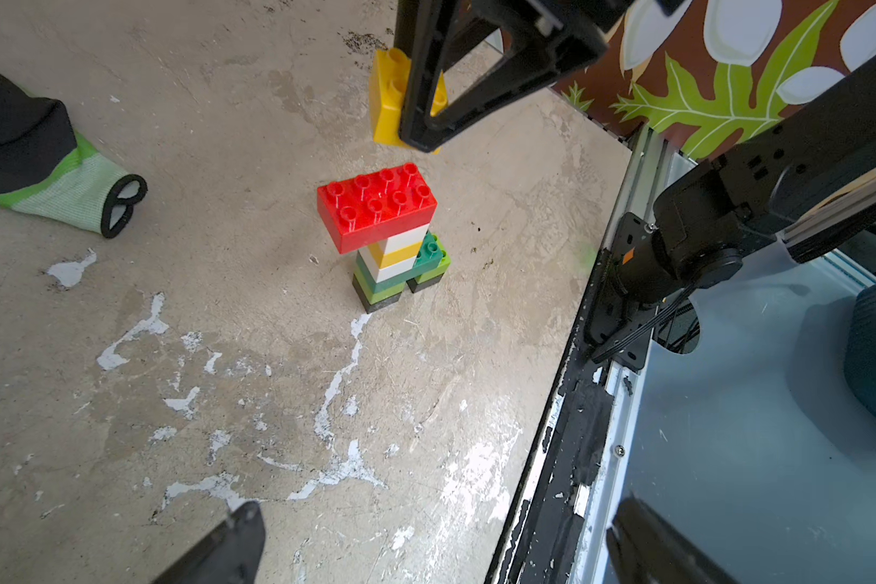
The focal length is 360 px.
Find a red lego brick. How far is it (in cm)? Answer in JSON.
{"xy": [370, 207], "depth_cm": 20.2}
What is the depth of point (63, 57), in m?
0.326
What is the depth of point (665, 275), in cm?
37.0
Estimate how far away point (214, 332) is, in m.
0.281
